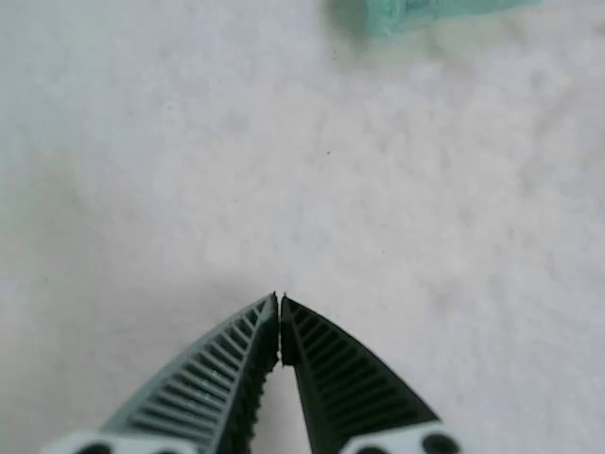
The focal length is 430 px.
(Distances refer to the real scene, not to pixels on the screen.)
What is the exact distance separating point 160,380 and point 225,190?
2.95 inches

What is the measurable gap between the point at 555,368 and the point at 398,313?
1.89 inches

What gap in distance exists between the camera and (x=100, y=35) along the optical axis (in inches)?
6.58

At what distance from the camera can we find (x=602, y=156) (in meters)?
0.136

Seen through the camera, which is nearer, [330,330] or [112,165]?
[330,330]

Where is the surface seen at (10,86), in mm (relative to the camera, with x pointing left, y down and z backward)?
(116, -55, -170)

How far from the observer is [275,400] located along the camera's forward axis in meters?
0.138

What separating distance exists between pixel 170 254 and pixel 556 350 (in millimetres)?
128

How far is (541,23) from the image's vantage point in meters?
0.144

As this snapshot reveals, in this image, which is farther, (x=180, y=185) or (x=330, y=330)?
(x=180, y=185)

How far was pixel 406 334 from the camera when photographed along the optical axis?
13.6 centimetres

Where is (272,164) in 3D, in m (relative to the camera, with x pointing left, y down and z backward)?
(0.010, -0.022, -0.150)

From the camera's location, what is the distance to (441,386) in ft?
0.433

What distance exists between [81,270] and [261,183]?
0.236ft

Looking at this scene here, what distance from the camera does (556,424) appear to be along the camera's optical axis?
126 mm

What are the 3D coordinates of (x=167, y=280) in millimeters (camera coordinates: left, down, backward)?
(47, 19, -149)

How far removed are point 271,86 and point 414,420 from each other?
117 mm

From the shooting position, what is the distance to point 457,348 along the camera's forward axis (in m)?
0.133

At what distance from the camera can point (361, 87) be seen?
149 mm

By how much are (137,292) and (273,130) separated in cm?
7.5

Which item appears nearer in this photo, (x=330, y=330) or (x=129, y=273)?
(x=330, y=330)
